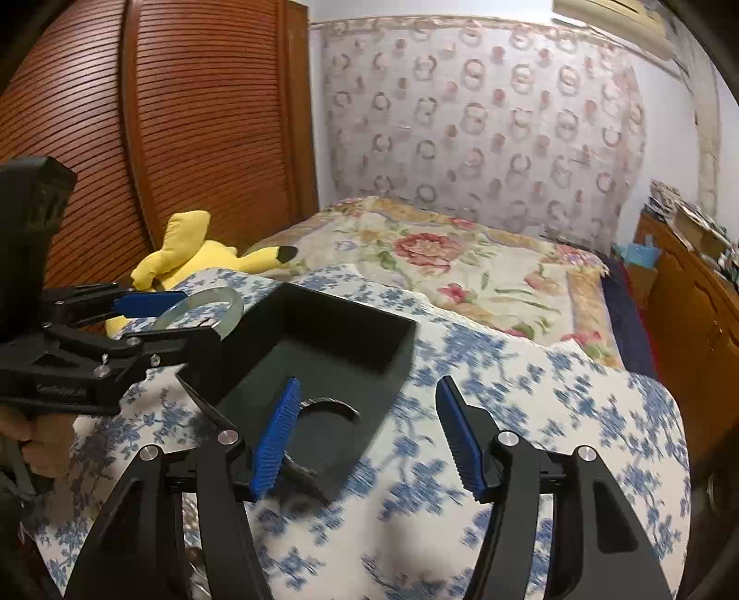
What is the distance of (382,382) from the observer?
15.7 centimetres

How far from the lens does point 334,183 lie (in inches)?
84.15

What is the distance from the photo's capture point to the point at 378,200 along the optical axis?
1.328 metres

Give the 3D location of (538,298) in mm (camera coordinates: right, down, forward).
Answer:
(531, -41, 772)

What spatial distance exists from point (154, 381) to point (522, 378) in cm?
35.3

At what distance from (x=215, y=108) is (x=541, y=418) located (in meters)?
1.154

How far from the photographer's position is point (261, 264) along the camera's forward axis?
671 millimetres

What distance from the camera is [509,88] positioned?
3.920ft

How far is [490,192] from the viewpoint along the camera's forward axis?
5.507 feet

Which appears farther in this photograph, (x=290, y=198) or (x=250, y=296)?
(x=290, y=198)

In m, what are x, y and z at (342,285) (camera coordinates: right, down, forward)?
(-0.064, -0.066, 0.705)

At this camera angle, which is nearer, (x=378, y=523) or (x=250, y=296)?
(x=378, y=523)

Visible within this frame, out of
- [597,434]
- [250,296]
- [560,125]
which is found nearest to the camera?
[597,434]

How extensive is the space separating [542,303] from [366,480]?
2.648 ft

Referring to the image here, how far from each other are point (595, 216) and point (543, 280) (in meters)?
1.162

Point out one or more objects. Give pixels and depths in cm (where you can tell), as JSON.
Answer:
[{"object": "silver cuff bracelet", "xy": [330, 409]}, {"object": "black box", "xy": [324, 333], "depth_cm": 24.7}]

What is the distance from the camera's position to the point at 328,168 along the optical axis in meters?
2.057

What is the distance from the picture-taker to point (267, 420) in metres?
0.083
